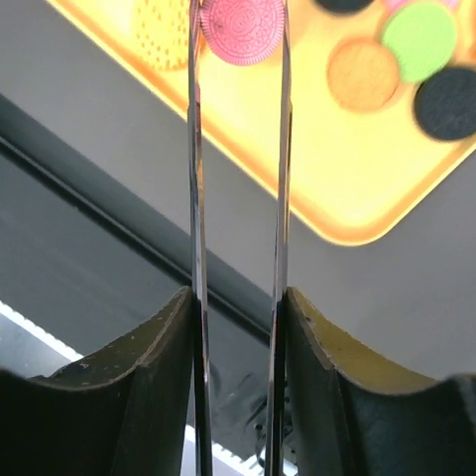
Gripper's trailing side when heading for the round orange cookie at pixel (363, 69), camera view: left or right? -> left
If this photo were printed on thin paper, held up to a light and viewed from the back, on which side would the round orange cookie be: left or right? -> left
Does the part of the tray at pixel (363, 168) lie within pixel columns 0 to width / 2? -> no
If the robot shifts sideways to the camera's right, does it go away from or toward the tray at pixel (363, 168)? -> toward
